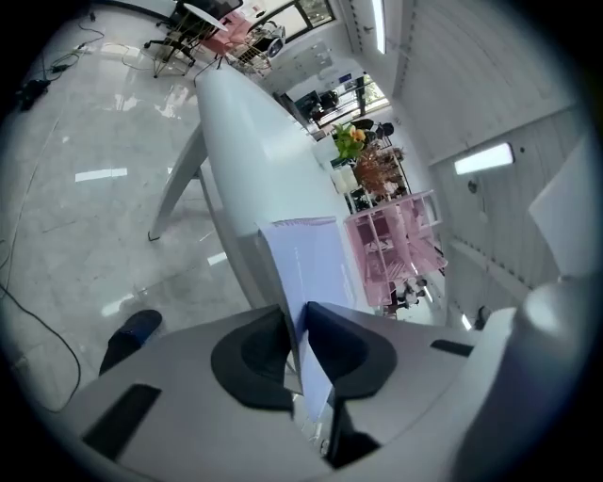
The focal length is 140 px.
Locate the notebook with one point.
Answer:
[306, 265]

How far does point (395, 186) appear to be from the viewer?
8.305 feet

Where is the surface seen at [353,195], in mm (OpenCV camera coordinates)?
(1172, -901, 2909)

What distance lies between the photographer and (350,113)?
5294 millimetres

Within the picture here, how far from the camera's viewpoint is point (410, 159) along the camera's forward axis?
5953 millimetres

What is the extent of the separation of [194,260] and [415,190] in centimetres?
973.3

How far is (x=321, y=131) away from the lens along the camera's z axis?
1.808 m

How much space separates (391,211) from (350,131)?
0.839 feet

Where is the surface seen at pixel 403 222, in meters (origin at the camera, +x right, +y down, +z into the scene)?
(0.314, -0.043, 0.373)

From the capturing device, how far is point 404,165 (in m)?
6.291

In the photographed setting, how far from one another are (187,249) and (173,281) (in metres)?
0.207

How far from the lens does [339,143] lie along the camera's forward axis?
32.5 centimetres

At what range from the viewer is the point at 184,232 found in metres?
0.717

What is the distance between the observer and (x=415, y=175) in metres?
6.241
